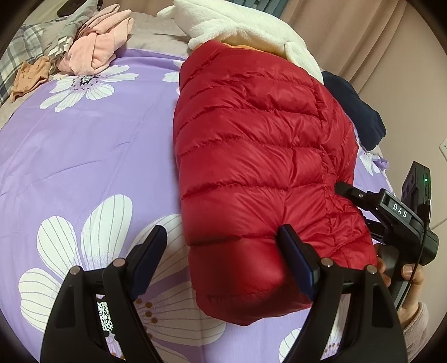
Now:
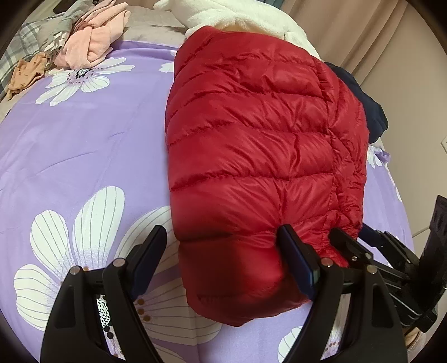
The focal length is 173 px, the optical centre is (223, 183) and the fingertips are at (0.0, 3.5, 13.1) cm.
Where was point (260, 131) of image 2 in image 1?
[264, 146]
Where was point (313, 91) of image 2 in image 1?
[311, 110]
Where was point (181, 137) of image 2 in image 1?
[192, 149]
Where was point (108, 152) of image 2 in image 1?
[115, 161]
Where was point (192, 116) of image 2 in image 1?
[203, 129]
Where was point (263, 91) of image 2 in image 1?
[267, 109]
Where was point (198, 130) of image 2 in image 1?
[209, 142]
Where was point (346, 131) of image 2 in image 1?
[332, 149]
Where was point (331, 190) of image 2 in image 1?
[324, 199]
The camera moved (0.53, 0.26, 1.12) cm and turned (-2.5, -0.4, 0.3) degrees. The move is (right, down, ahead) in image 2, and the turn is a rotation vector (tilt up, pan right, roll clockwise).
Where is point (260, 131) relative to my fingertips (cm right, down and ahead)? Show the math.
Match in image 1: (264, 146)
Lens distortion: small
Corrected for the turn = (264, 146) rotated by (2.5, 0.4, -0.3) degrees = (265, 138)
Disparity in y = 138 - 131 = 7 px, too small to triangulate
Depth ~ 10.6 cm
Right of the camera ~ 2.4 cm
Down from the camera ~ -3.3 cm
From the fingertips = (right, down, depth) - fingertips = (2.4, -3.3, 10.6) - (0.0, 3.5, 13.1) = (2.4, -6.8, -2.5) cm
Between the fingers? no
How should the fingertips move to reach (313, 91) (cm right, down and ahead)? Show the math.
Match in image 1: (311, 110)
Lens distortion: too large to triangulate
Depth ~ 11.1 cm
Right of the camera ~ 7.3 cm
Down from the camera ~ -7.4 cm
From the fingertips = (right, down, depth) - fingertips = (7.3, -7.4, 11.1) - (0.0, 3.5, 13.1) = (7.3, -10.9, -2.0) cm
Between the fingers? no
